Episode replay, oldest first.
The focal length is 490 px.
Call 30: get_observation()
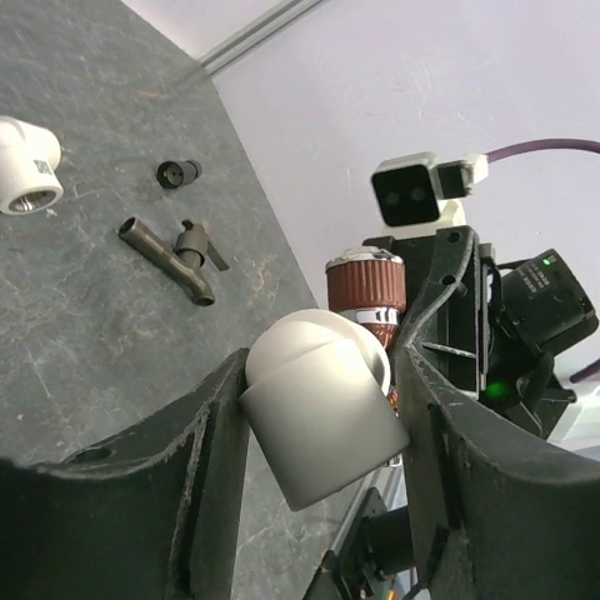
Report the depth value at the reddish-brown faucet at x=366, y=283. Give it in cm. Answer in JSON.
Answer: {"estimate_cm": 22.6}
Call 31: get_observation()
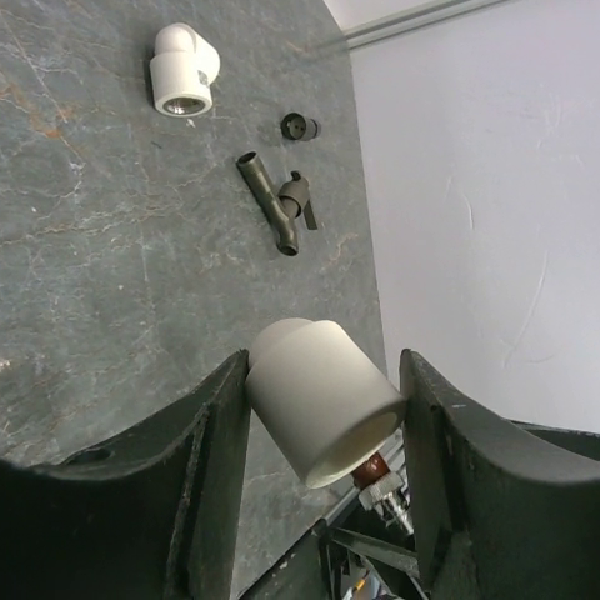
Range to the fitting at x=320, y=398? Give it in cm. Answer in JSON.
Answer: {"estimate_cm": 12.2}
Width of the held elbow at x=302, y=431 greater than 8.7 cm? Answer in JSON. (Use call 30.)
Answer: {"estimate": false}
